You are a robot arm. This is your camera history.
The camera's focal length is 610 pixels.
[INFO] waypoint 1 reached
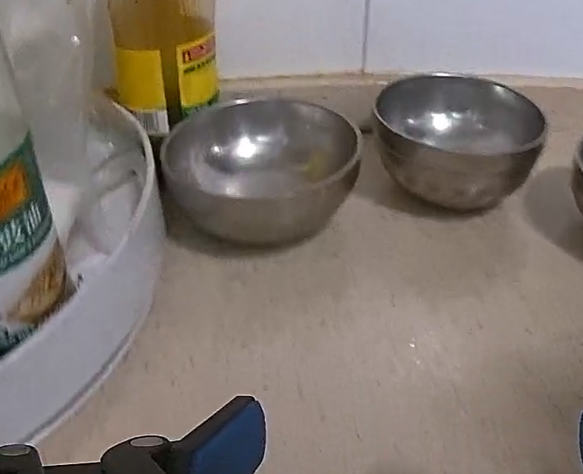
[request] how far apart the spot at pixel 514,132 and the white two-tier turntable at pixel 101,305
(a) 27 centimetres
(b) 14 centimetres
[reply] a
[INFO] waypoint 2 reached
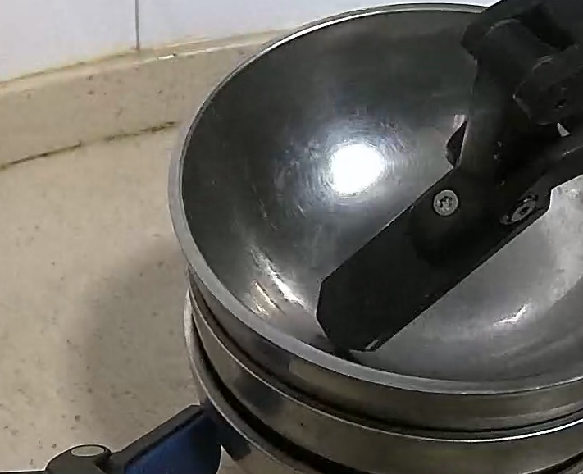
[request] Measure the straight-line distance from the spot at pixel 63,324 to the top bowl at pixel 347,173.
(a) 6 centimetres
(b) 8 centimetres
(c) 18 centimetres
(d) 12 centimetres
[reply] d
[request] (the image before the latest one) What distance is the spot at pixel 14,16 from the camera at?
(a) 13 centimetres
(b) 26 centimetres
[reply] b
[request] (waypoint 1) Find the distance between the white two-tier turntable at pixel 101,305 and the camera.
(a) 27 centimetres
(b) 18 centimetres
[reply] a
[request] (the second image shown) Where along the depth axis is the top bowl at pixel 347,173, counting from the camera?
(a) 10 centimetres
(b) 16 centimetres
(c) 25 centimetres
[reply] b
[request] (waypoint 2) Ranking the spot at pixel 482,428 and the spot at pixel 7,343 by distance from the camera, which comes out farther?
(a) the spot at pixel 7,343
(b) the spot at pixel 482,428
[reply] a
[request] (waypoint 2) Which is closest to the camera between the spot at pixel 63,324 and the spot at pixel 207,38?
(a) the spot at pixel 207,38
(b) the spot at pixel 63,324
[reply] b
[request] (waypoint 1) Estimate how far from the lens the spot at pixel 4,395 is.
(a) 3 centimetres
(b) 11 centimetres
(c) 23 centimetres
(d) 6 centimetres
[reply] c
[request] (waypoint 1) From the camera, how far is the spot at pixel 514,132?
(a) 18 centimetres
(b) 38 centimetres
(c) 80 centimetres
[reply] b
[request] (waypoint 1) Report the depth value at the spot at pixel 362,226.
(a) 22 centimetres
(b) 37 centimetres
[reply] b
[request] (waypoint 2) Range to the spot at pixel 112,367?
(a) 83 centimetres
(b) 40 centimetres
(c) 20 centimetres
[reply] c
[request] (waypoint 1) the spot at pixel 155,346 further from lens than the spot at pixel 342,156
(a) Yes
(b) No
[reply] b
